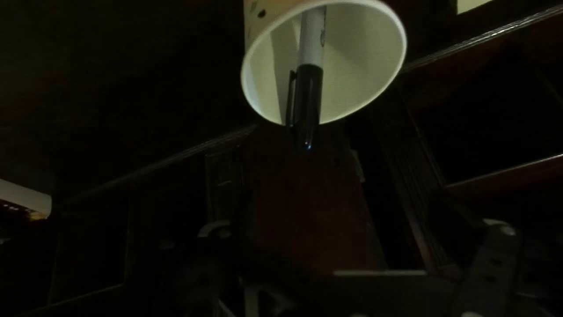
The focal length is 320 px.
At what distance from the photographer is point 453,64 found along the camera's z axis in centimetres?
34.5

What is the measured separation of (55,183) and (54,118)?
0.471 feet

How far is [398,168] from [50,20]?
0.320 metres

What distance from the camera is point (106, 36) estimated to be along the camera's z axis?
0.253 metres

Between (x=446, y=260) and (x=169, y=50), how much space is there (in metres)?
0.299

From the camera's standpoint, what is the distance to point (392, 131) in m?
0.342

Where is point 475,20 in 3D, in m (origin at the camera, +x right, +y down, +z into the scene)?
(0.183, -0.133, 0.307)

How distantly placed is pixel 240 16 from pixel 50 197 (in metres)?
0.378

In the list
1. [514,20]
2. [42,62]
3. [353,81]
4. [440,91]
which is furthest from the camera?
[440,91]

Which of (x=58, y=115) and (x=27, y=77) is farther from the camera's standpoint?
(x=58, y=115)

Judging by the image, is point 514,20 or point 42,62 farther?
point 514,20

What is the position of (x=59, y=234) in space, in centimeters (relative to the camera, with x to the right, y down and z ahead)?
(-30.8, 10.1, 44.3)

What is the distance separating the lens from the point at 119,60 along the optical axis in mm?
275

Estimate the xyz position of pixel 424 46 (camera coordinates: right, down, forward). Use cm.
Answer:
(14.2, -11.5, 32.5)

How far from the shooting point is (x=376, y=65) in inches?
7.06

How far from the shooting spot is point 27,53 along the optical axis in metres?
0.254

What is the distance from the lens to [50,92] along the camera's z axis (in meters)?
0.292

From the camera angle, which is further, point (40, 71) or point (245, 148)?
point (245, 148)

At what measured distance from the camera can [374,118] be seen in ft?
1.160

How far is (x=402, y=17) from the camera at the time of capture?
289 mm

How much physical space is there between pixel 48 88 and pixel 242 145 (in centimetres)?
19.7

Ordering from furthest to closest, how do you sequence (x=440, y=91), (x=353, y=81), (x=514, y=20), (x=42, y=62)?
(x=440, y=91) → (x=514, y=20) → (x=42, y=62) → (x=353, y=81)

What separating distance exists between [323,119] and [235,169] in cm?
19.6
